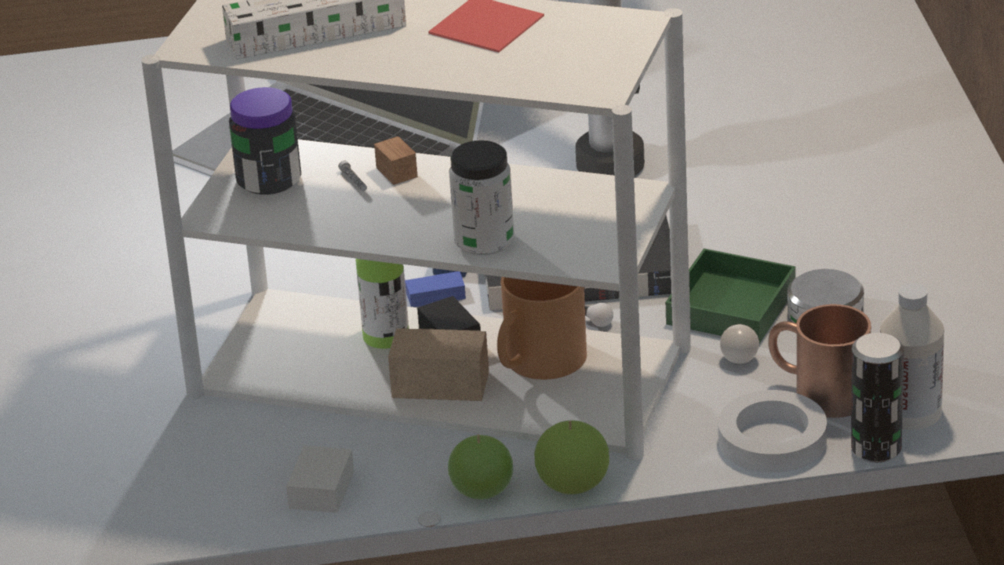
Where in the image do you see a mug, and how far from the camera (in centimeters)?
(542, 329), 334.3 centimeters

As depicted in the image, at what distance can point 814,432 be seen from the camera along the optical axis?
3.248 m

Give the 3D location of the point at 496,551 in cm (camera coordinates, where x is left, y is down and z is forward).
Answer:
(0.7, 36.2, 417.8)

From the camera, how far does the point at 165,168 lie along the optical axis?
3.237m

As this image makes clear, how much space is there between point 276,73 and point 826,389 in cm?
67.5

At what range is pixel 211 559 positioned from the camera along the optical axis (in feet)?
10.394

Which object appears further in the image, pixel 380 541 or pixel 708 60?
pixel 708 60

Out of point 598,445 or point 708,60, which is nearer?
point 598,445

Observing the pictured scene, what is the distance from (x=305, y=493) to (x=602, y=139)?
0.712 m

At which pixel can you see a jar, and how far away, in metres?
(481, 198), 3.169 metres

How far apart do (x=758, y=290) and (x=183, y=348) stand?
655 millimetres

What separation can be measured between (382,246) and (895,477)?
588 mm

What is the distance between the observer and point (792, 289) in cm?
345.3

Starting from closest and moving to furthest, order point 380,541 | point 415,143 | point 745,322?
point 380,541 → point 745,322 → point 415,143

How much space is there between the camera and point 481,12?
3.213 metres

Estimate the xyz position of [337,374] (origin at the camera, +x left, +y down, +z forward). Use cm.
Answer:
(18.1, 10.1, 340.9)

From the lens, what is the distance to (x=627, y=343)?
10.439 feet

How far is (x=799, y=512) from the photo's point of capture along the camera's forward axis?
4214 mm

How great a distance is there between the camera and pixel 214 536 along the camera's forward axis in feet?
10.483
